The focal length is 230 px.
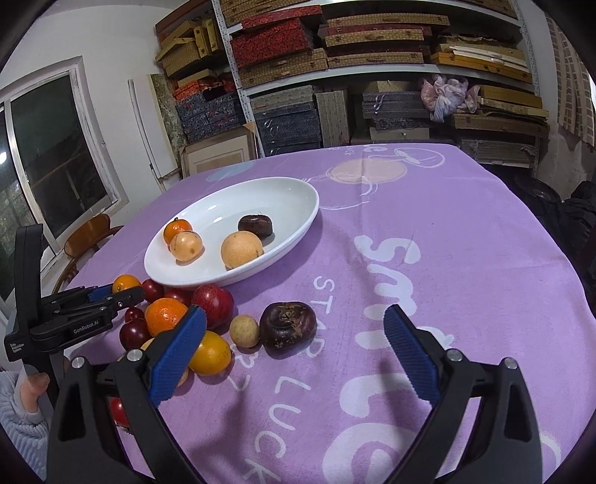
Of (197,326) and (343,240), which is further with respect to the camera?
(343,240)

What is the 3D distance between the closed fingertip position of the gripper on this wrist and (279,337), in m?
0.04

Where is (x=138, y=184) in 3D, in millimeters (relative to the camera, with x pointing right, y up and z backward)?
(-1062, 415, -1249)

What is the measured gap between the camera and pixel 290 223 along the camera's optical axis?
30.4 centimetres

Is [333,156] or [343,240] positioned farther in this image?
[333,156]

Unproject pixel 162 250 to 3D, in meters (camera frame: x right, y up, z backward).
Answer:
(-0.203, -0.007, -0.310)

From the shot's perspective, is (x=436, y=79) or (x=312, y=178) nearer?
(x=312, y=178)

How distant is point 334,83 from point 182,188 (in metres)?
1.09

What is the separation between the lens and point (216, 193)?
399 millimetres

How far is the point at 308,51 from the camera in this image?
2.983 feet

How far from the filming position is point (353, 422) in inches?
4.36

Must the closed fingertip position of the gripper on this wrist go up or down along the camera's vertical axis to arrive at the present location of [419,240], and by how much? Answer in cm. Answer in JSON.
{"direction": "up", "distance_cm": 4.2}

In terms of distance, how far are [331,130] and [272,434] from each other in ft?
4.58

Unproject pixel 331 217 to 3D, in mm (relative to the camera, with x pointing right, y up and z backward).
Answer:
(51, 39, -312)

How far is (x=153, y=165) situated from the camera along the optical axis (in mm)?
1335

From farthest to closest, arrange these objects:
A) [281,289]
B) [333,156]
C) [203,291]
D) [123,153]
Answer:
[123,153], [333,156], [281,289], [203,291]

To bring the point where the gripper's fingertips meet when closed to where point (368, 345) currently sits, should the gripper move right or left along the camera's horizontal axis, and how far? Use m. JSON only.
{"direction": "right", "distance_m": 0.055}

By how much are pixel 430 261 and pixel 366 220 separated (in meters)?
0.10

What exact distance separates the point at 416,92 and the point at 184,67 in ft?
5.09

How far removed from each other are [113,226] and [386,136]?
67.50 inches

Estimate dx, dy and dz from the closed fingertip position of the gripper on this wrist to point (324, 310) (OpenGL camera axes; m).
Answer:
(0.025, -0.020, -0.064)

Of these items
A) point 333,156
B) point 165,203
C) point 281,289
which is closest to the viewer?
point 281,289

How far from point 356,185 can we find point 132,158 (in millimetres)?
1513

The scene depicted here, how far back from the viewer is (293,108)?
1.19 m

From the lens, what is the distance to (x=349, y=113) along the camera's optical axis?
3.865 feet

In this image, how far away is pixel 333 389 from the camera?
0.13 m

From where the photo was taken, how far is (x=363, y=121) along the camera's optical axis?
3.951ft
